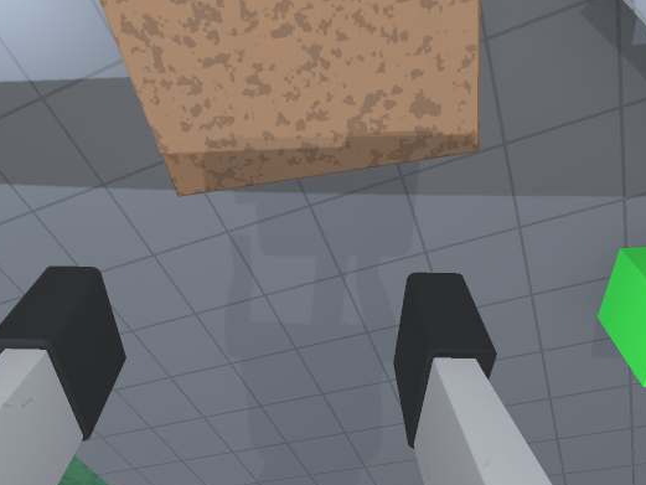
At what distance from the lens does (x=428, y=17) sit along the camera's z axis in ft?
0.347

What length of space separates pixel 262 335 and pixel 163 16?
228 millimetres

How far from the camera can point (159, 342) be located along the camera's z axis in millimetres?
311

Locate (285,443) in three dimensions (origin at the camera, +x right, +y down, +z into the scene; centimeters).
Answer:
(-3.1, 16.5, 37.4)

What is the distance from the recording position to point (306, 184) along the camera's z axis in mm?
237

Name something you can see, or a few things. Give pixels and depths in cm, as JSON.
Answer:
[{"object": "box", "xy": [295, 51], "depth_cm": 11.1}]

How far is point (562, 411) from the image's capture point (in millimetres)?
334

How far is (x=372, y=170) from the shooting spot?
23.1 cm

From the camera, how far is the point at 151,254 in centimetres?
26.8

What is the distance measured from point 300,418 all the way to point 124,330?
0.488 feet

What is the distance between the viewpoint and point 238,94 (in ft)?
0.384

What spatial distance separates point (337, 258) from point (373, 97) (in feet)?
0.508

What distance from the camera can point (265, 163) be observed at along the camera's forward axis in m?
0.128

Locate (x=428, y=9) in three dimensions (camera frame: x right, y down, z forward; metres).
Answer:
(0.024, -0.054, 0.105)

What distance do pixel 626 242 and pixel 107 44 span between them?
28.0 centimetres
